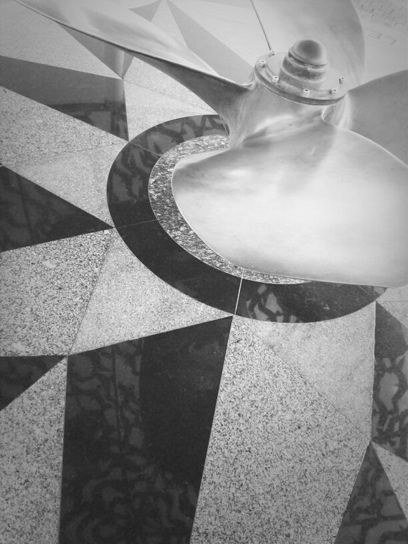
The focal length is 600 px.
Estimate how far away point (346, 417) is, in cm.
269.4
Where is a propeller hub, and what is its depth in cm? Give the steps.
Position in the image: (302, 74)
Opposite edges: (257, 62), (346, 86)
Span in the image = √((346 - 257)² + (86 - 62)²) = 92 px
Real span ≈ 42.0 cm
Distance from the camera = focal length · real span / span in the image = 600 · 42.0 / 92 = 273.9 cm
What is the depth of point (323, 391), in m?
2.759
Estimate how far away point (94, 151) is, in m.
3.583
